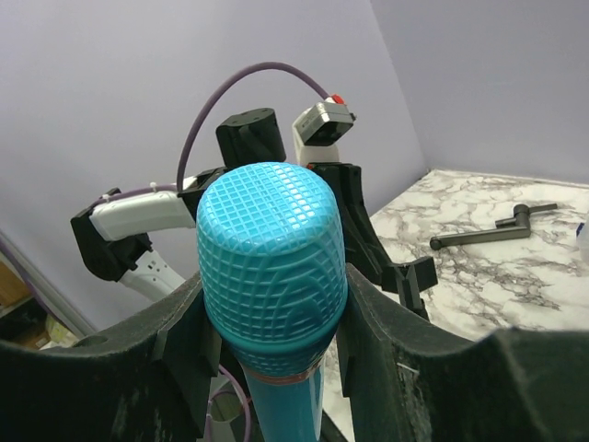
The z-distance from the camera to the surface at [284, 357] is 0.090 m.
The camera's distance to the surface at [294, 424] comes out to 0.146 m.
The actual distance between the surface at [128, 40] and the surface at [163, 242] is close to 0.437 m.
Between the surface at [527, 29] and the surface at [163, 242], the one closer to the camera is the surface at [527, 29].
